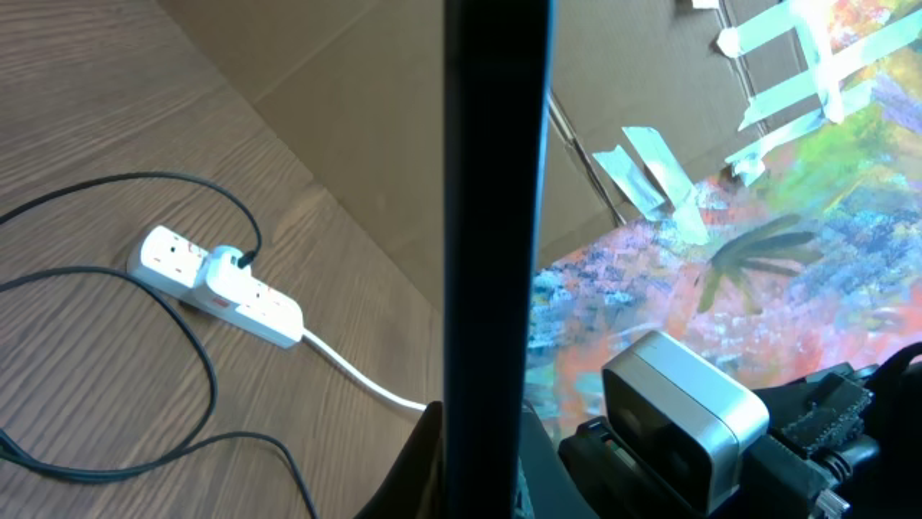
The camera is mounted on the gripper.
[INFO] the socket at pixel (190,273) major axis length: 7.9 inches
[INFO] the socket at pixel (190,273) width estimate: 2.8 inches
